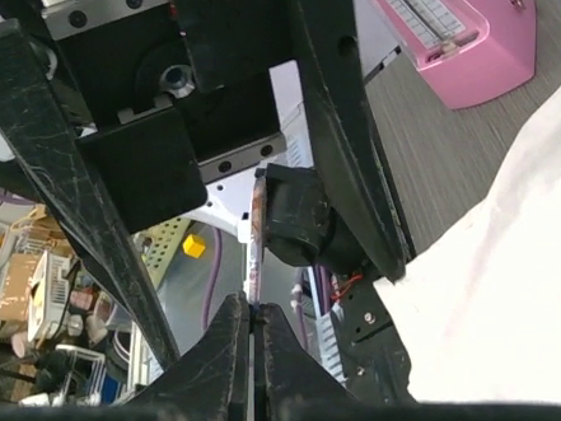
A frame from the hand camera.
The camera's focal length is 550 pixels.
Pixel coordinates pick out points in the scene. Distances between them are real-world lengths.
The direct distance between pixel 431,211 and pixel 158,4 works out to 16.5 inches.
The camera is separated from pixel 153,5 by 7.3 inches.
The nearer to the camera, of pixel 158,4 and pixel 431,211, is pixel 158,4.
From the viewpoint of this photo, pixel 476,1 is 19.5 inches away.
